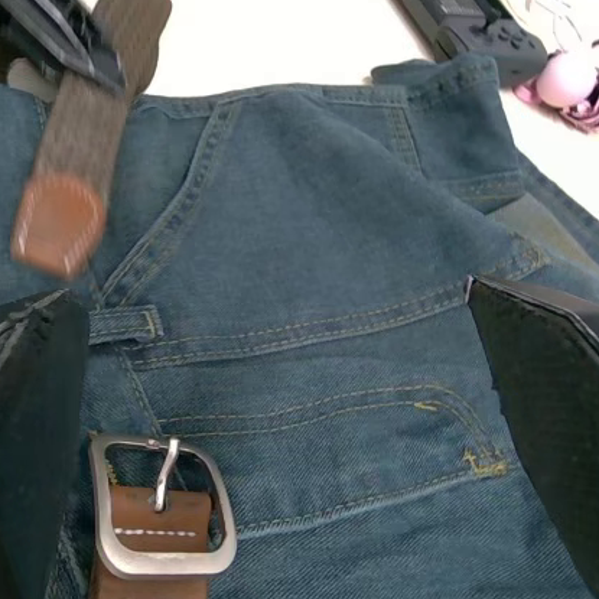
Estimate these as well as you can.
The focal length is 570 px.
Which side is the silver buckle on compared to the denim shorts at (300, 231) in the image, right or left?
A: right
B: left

B

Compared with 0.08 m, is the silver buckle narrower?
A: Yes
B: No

A

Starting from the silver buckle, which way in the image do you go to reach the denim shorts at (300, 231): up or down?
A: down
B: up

B

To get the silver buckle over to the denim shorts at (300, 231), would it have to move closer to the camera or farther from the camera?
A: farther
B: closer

A

